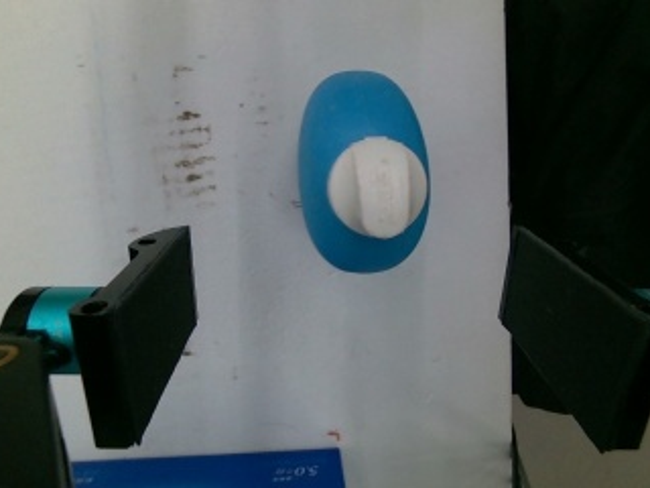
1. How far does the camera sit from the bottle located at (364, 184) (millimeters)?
138 mm
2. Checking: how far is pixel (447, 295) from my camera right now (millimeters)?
350 mm
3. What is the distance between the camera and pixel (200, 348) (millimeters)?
343 mm
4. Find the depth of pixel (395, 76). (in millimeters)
329 mm
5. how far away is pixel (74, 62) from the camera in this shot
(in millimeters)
314 mm
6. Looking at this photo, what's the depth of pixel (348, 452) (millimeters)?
359 mm
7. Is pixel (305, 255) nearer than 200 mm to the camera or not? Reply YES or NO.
NO
